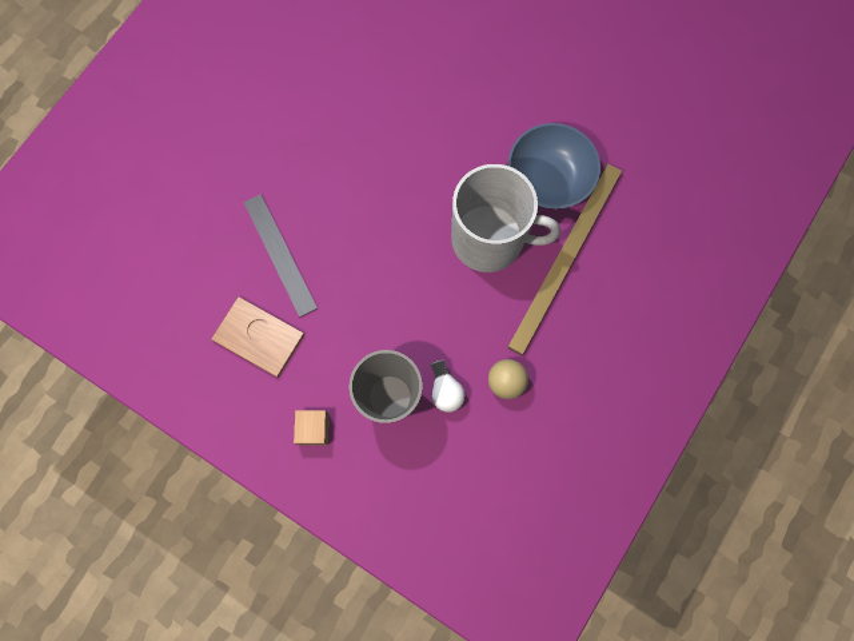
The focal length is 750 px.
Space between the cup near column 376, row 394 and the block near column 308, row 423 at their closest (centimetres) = 4.0
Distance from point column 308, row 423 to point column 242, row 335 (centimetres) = 13.0
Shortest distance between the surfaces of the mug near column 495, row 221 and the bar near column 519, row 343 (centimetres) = 2.5
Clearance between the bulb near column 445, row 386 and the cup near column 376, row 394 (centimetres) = 1.8
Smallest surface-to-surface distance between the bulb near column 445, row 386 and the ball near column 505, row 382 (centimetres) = 2.7
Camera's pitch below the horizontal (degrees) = 77
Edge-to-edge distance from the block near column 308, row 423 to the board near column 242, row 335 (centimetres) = 4.6
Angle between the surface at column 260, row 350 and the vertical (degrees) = 90
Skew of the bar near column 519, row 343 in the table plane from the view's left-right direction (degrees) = 61
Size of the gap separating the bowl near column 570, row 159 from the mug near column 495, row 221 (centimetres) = 1.3
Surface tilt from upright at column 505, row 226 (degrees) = 90
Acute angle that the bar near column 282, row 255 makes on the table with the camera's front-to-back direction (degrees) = 27
